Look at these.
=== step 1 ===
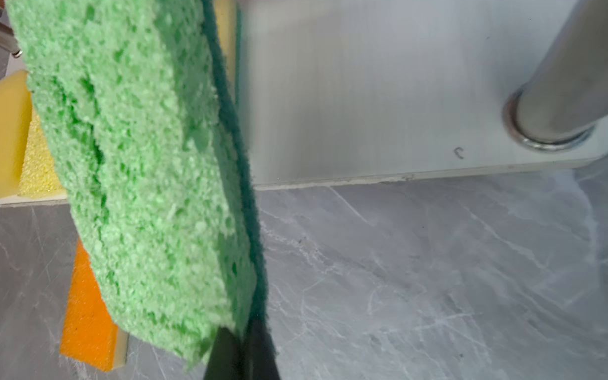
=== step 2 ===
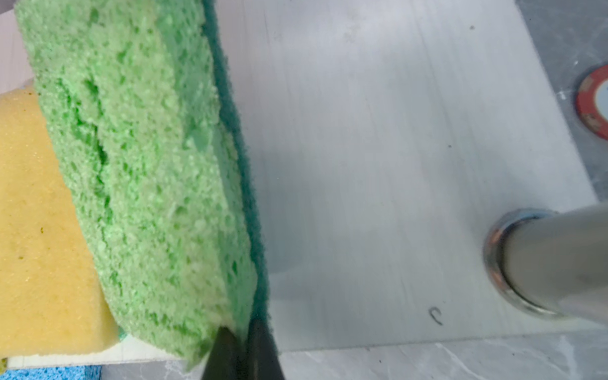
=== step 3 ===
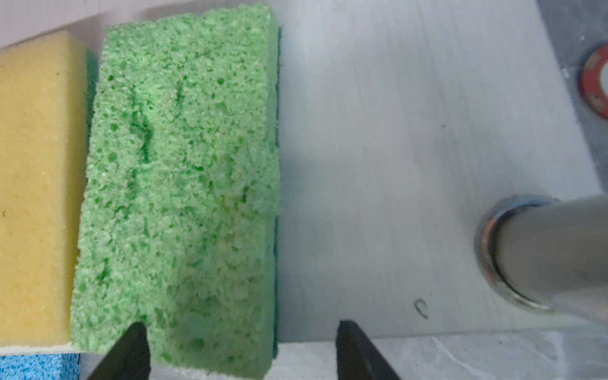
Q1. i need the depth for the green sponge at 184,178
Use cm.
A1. 11.4

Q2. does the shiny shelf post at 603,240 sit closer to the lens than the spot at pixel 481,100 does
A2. yes

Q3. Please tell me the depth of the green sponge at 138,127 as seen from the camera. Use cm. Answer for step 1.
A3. 7.8

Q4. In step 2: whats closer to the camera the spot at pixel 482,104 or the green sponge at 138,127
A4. green sponge at 138,127

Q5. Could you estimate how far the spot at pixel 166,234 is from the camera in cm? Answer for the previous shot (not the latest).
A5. 8.4

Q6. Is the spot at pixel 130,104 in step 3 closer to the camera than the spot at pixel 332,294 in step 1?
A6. yes

